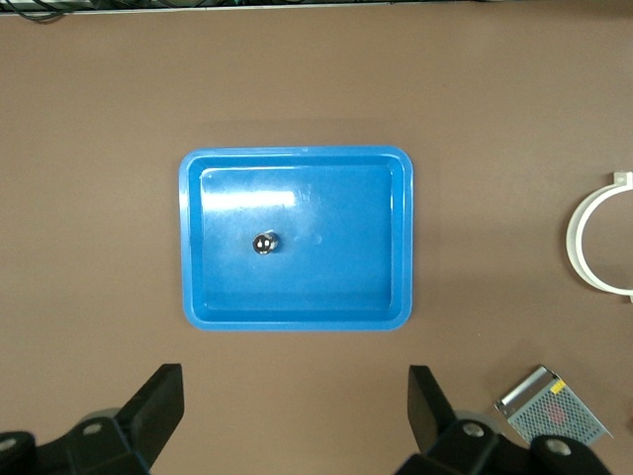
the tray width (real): 336 mm
